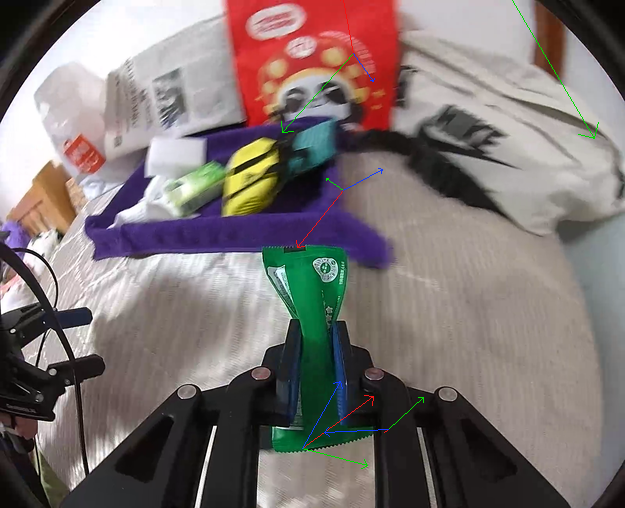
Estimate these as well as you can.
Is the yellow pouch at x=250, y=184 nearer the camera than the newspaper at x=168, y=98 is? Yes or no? Yes.
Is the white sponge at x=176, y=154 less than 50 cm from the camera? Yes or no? Yes.
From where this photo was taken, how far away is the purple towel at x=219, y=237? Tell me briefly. Its depth is about 20.7 cm.
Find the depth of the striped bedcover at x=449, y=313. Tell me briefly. The striped bedcover at x=449, y=313 sits about 17.0 cm away.
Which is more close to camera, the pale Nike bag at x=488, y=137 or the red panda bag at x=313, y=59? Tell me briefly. the pale Nike bag
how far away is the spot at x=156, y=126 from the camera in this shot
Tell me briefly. Around 29.9 cm.
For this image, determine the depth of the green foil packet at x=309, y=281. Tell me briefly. Looks like 12.9 cm.
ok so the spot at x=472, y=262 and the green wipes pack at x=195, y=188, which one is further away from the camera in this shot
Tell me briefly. The green wipes pack at x=195, y=188 is the farther one.
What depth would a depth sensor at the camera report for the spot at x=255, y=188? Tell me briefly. Around 20.5 cm.
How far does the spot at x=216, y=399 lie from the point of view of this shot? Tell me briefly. Depth: 6.8 cm.
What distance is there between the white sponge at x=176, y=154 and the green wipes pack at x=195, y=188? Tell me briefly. Looks like 7.3 cm.
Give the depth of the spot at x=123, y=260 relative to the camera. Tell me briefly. 23.0 cm from the camera.
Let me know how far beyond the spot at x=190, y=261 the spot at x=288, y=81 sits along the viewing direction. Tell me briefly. I'd say 4.7 cm.
